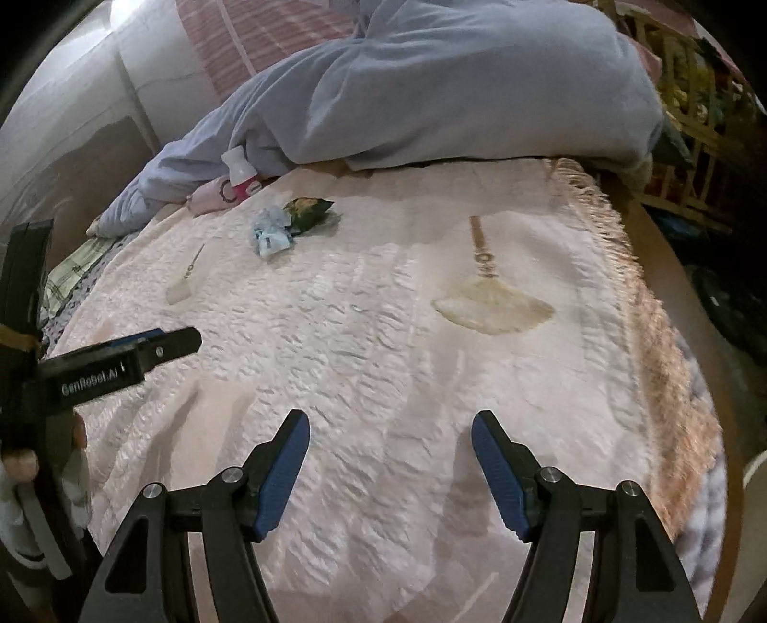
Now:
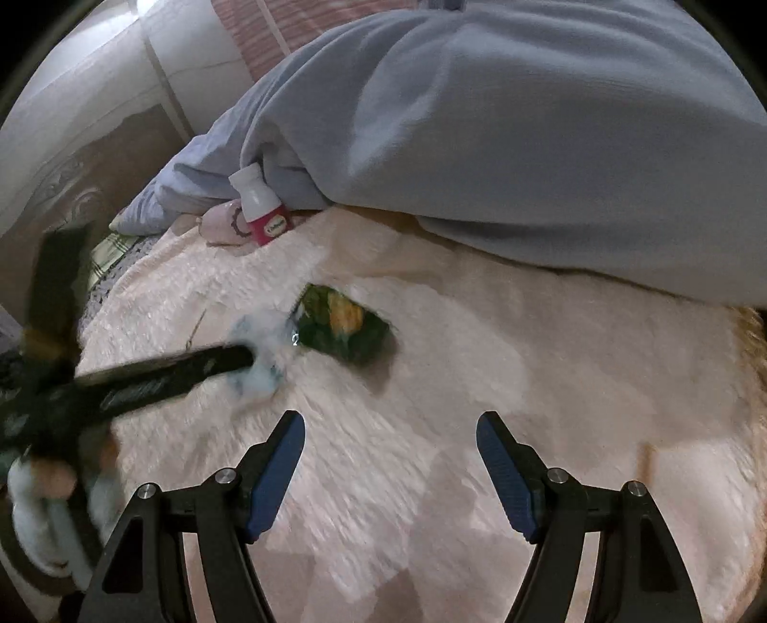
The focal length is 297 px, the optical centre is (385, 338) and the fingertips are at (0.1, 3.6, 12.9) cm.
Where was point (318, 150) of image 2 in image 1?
[287, 131]
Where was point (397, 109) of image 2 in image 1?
[329, 100]
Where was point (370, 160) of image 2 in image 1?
[317, 127]
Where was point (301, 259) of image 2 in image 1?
[275, 200]
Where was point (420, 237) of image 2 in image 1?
[349, 176]
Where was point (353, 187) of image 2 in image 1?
[308, 146]
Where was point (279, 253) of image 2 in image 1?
[259, 200]
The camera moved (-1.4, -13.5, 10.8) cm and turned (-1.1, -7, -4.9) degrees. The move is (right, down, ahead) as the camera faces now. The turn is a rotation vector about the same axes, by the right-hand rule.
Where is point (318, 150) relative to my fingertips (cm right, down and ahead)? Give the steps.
Same point in image 1: (287, 131)
Lens distortion: too large to triangulate
Estimated depth ≈ 19.0 cm
Right of the camera ≈ -5.1 cm
Down from the camera ≈ -14.5 cm
From the fingertips = (right, down, depth) - fingertips = (-5.1, -14.5, 19.0) - (0.1, 3.6, 12.9) = (-5.2, -18.1, 6.1) cm
Between the fingers? no
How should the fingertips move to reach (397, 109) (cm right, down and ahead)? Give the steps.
Same point in image 1: (329, 100)
Lens distortion: too large to triangulate
Estimated depth ≈ 11.7 cm
Right of the camera ≈ 0.6 cm
Down from the camera ≈ -11.7 cm
From the fingertips = (right, down, depth) - fingertips = (0.6, -11.7, 11.7) - (0.1, 3.6, 12.9) = (0.5, -15.3, -1.2) cm
Between the fingers? no
